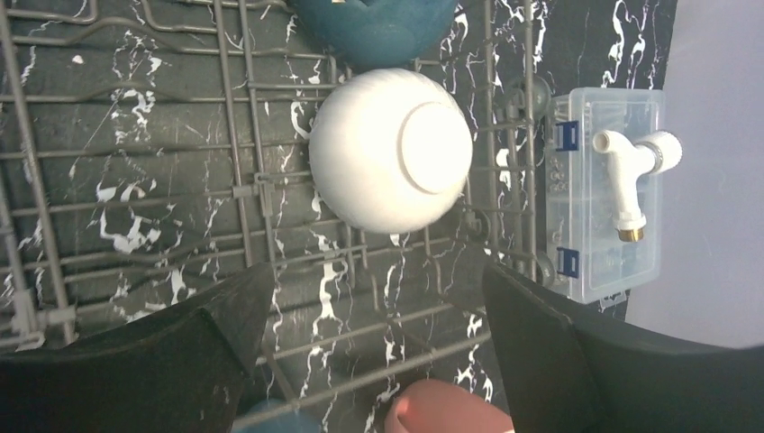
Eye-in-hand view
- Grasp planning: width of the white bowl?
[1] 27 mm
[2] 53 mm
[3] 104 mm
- 3
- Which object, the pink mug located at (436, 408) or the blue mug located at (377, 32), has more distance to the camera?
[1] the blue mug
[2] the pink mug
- 2
